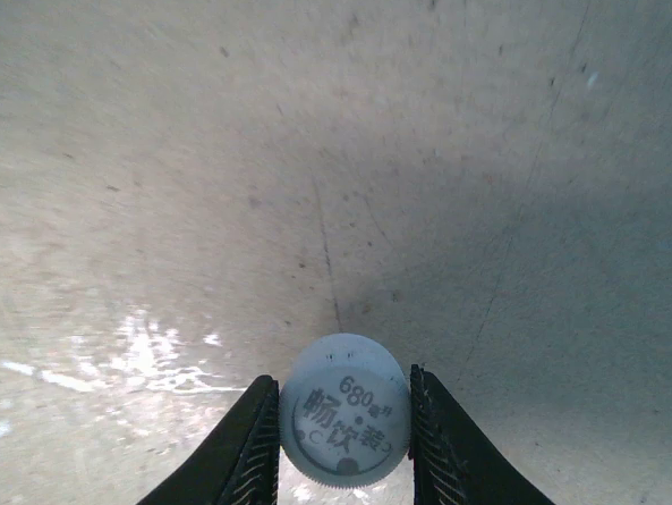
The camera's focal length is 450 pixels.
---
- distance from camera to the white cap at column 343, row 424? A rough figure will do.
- 0.09 m.
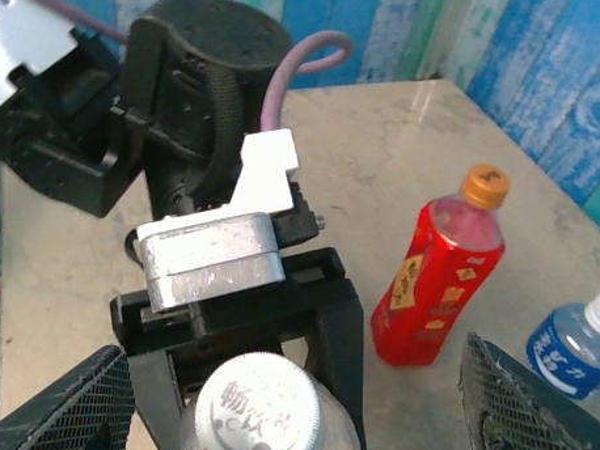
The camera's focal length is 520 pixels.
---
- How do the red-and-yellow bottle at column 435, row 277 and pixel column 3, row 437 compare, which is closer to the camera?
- Pixel column 3, row 437.
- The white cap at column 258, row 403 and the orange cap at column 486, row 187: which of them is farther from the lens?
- The orange cap.
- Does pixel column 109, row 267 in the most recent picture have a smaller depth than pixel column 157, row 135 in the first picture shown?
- No.
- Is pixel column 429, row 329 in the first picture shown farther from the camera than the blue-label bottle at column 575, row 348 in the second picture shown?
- No.
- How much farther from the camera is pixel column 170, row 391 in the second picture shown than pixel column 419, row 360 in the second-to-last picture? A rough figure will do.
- 0.08 m.
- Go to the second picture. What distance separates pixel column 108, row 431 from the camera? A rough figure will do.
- 0.09 m.
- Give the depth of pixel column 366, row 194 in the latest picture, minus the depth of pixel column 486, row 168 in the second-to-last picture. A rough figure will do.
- 0.54 m.
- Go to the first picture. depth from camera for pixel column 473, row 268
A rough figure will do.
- 0.12 m.
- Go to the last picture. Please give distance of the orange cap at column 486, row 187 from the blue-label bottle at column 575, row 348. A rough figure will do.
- 0.15 m.
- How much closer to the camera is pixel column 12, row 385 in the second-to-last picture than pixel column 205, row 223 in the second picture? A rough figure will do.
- 0.04 m.
